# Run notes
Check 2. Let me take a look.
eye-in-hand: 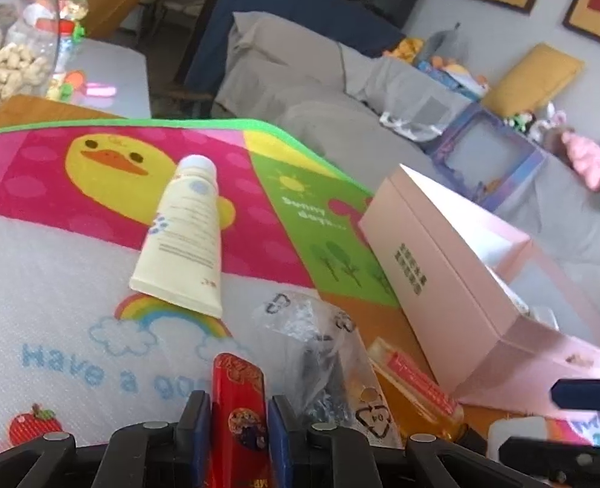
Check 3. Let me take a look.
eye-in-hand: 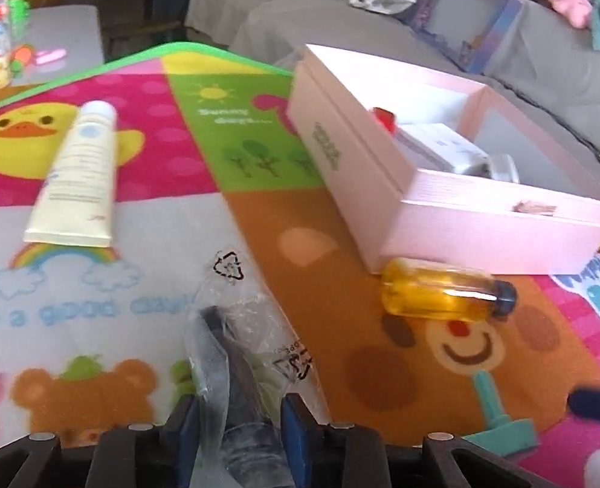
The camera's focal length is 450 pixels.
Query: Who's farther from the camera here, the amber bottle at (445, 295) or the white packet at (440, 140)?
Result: the white packet
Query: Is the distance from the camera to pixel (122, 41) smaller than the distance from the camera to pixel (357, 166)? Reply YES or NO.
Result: NO
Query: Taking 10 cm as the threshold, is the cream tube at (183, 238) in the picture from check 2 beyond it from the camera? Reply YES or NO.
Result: YES
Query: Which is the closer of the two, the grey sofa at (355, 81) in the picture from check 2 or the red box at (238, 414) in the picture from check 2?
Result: the red box
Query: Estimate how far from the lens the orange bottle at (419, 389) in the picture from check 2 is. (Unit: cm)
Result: 19.5 cm
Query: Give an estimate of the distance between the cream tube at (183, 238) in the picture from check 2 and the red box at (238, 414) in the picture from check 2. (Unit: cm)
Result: 12.0 cm
